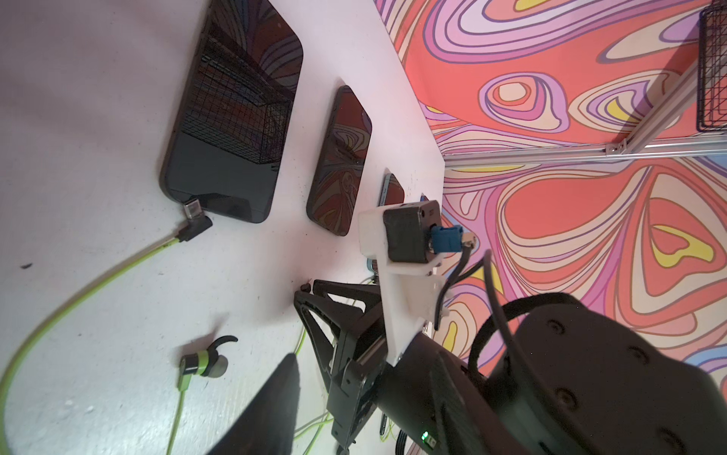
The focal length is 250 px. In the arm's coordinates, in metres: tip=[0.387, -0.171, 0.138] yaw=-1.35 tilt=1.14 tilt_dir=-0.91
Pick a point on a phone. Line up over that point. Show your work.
Phone: at (220, 168)
Spot straight below the gripper: (181, 309)
Error right in the image: about 0.023 m
Error up in the image: about 0.079 m
Image right, in the arm's axes = (cos(yaw), sin(yaw)) = (cos(-1.35), sin(-1.35)) = (0.219, -0.976)
Image up, in the arm's axes = (-sin(yaw), cos(yaw)) = (0.976, 0.219)
Move = error right * image right + error up * image up = 0.023 * (0.219, -0.976) + 0.079 * (0.976, 0.219) = (0.082, -0.005) m
Goal = tip + move = (0.387, -0.171) + (0.082, -0.005) = (0.469, -0.176) m
Distance to move = sqrt(0.082^2 + (-0.005)^2) = 0.082 m
Lined up before the move (within 0.02 m)? 0.082 >= 0.02, so no
